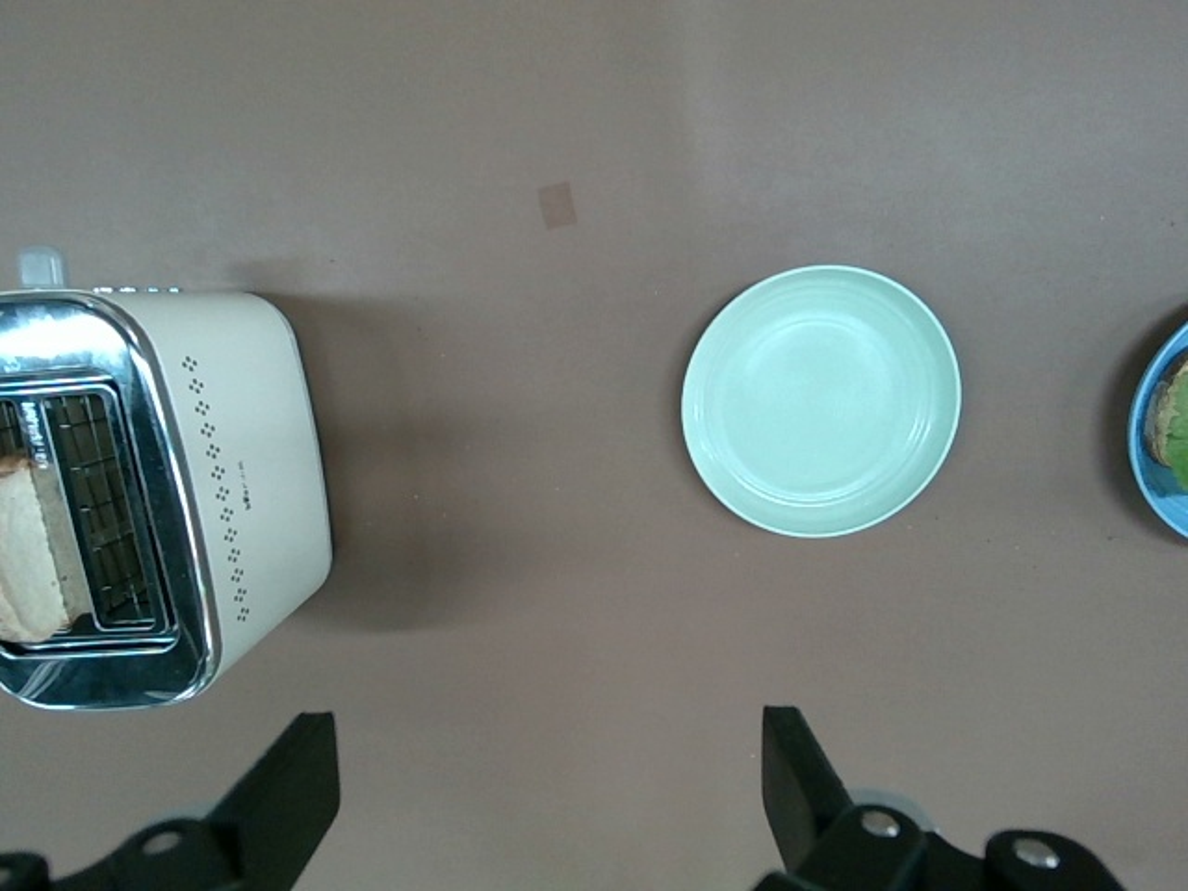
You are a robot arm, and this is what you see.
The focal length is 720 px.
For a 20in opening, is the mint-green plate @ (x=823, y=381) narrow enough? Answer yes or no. Yes.
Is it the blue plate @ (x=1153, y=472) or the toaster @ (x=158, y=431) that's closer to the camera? The toaster.
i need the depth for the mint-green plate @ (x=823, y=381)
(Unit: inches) Roughly 20.9in from the viewpoint.
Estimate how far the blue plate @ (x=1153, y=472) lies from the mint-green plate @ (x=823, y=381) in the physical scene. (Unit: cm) It's about 24.8cm.
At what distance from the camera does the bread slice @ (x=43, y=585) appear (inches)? Estimated at 15.8in.
